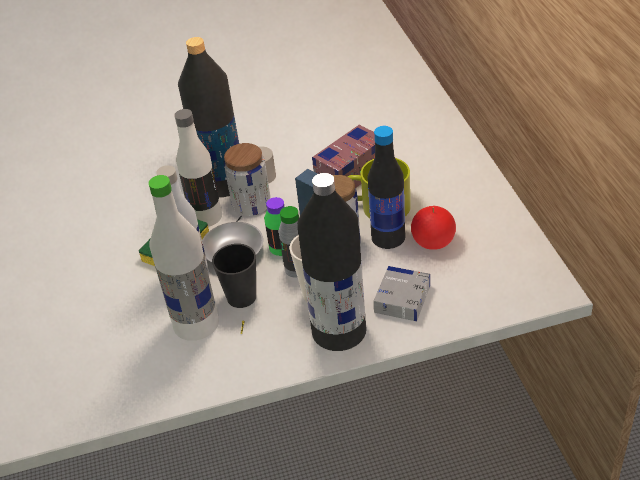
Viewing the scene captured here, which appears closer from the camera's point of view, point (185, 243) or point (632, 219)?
point (185, 243)

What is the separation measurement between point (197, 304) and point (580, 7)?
0.778 metres

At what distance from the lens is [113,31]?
7.355ft

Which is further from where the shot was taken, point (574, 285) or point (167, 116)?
point (167, 116)

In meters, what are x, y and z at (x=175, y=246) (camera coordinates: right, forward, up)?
(-0.212, 1.355, -0.010)

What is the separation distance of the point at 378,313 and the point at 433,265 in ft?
0.468

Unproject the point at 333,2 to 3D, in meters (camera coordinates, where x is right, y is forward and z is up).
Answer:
(0.033, 2.255, 0.581)

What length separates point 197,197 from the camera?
1638mm

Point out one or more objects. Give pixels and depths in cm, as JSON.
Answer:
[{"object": "bottle", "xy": [386, 193], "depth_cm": 151.9}, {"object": "box", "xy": [402, 293], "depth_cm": 148.5}]

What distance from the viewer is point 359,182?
5.681 ft

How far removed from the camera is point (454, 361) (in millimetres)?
2311

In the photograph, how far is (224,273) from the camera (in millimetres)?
1465

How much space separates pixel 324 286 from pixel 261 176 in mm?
367

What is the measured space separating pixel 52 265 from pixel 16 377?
253mm

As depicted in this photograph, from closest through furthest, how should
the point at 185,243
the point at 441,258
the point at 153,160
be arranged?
the point at 185,243 < the point at 441,258 < the point at 153,160

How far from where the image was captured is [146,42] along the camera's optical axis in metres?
2.190

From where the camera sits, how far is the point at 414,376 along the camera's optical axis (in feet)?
7.503

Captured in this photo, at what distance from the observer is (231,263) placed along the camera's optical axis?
1.531 meters
